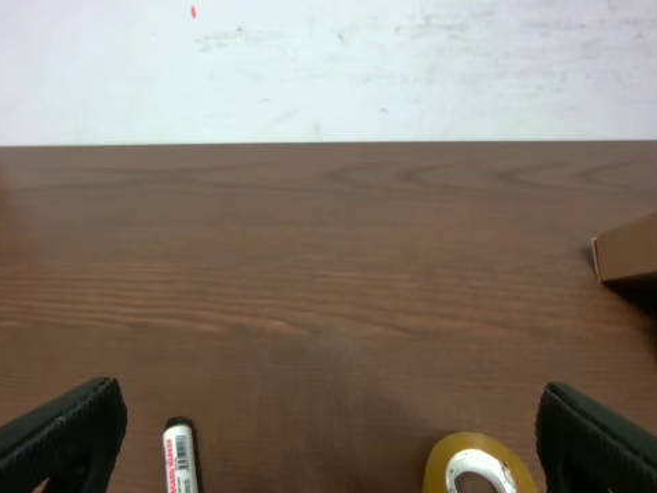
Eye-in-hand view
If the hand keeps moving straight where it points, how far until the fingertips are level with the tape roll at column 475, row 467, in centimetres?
8.4 centimetres
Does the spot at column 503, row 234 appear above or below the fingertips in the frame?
above
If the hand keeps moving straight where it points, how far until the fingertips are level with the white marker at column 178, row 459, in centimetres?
9.4 centimetres
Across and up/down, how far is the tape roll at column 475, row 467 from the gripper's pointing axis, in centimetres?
7.7 centimetres to the right; 13.0 centimetres down
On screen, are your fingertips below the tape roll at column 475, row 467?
no
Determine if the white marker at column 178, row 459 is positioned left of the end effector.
yes
